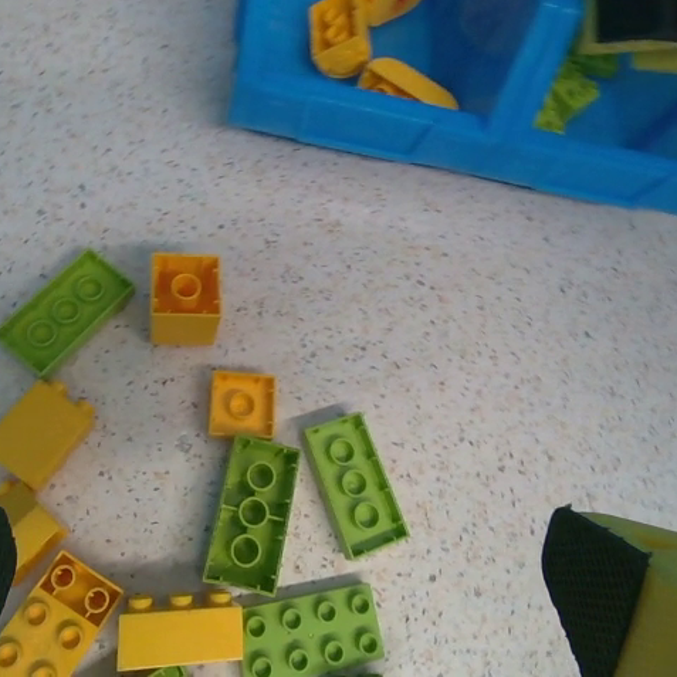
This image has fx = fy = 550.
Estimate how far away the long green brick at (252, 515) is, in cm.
23.4
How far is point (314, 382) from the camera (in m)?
0.292
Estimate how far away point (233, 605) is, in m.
0.221
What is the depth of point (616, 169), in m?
0.323
